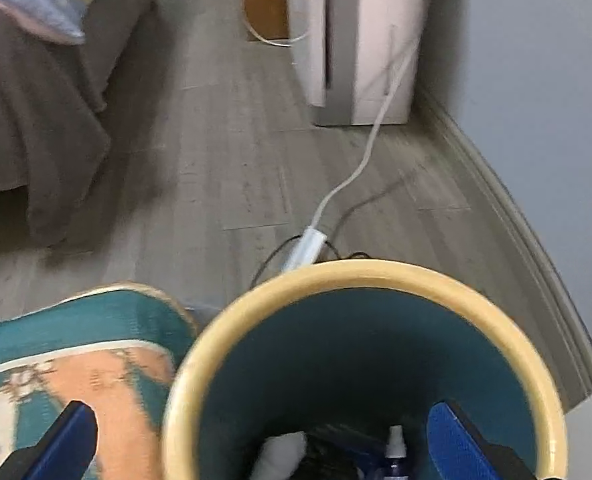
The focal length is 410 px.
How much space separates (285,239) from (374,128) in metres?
0.401

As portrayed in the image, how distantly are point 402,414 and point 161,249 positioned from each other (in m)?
0.469

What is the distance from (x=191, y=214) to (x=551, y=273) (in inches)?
24.38

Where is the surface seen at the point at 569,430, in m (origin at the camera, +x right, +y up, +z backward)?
(0.269, -0.170, -0.299)

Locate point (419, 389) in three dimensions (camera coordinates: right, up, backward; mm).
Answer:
(118, -137, -356)

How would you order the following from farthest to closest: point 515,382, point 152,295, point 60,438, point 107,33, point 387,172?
1. point 107,33
2. point 387,172
3. point 152,295
4. point 515,382
5. point 60,438

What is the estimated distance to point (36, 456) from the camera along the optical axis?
6.8 centimetres

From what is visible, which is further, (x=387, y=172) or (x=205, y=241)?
(x=387, y=172)

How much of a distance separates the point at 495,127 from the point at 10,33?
2.758 feet

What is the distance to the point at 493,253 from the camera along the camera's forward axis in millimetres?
668

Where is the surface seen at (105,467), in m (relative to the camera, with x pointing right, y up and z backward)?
(-0.123, -0.146, -0.217)

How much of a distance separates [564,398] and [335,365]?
0.397 meters

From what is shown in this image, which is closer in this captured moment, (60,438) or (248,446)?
(60,438)

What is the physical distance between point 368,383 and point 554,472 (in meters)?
0.209

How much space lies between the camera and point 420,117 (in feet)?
3.085

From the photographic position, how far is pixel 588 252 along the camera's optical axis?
469mm

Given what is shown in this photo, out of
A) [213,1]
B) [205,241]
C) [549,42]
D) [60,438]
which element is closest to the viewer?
[60,438]

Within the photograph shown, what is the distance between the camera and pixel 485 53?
25.45 inches

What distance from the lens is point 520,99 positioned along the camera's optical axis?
58.3cm

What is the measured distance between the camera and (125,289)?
1.074 ft

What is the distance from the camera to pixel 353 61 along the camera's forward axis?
81.8 centimetres

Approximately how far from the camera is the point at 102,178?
81.7 centimetres
